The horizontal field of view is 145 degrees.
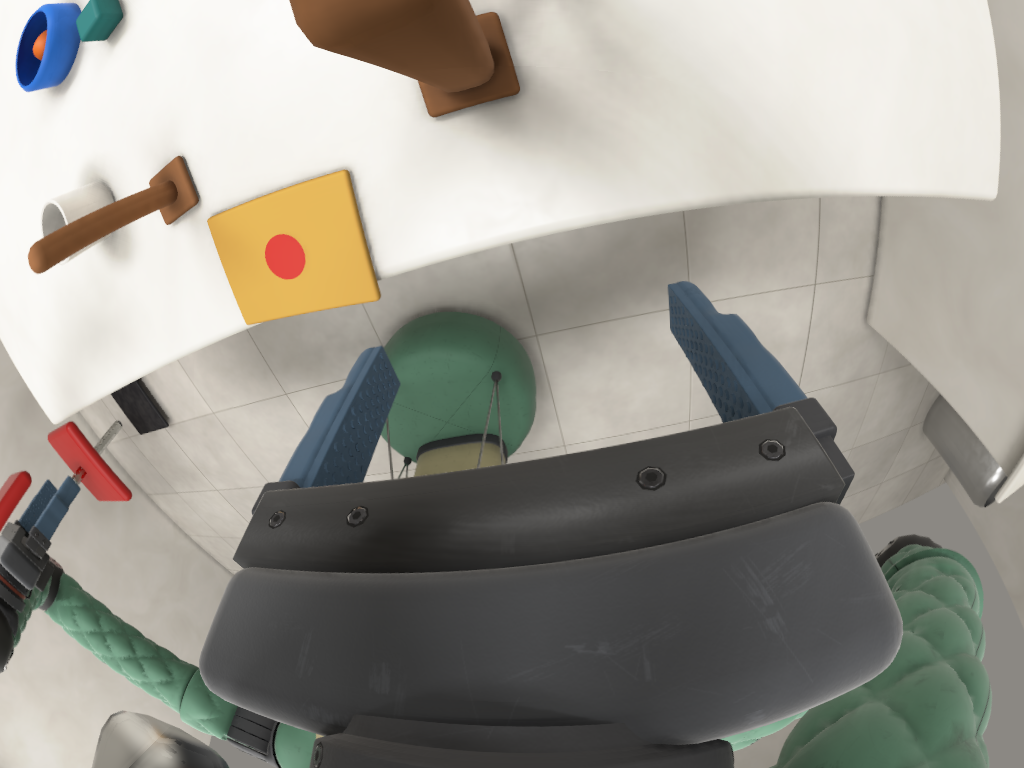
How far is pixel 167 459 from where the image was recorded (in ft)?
5.766

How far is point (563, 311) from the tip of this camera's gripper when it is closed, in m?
1.083

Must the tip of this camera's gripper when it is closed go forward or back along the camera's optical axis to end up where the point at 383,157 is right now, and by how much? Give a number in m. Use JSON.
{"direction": "forward", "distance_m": 0.121}

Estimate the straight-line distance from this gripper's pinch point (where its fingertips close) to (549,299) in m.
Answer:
1.062

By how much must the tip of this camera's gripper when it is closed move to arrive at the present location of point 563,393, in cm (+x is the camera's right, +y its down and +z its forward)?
(17.3, 5.1, 123.9)

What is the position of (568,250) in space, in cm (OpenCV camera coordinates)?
(15.9, -37.6, 108.9)

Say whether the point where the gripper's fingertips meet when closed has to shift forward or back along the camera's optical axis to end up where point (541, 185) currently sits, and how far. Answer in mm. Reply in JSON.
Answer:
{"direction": "forward", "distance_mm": 135}

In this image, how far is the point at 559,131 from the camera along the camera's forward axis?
0.260m

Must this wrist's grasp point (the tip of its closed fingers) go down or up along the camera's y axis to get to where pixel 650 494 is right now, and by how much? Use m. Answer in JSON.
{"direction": "down", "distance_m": 0.035}

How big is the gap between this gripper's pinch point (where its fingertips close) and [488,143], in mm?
201

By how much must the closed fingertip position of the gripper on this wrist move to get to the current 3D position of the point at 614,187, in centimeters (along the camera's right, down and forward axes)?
(7.5, -13.6, 13.3)

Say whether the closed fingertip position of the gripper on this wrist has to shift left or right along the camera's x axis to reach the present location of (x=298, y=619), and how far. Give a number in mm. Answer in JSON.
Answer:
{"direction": "left", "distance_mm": 38}

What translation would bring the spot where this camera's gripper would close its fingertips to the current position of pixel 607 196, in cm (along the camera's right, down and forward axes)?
(7.0, -12.9, 13.8)

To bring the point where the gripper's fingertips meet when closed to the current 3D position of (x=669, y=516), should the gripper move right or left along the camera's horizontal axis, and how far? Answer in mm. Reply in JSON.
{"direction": "right", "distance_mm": 17}

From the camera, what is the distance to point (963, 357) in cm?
64.8

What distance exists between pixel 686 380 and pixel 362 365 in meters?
1.379

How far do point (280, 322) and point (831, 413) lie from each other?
7.496 ft

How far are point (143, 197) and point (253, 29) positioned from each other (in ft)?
0.561

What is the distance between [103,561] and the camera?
150.6cm

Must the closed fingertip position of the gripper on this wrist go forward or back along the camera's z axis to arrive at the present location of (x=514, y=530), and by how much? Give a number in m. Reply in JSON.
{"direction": "back", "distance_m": 0.095}
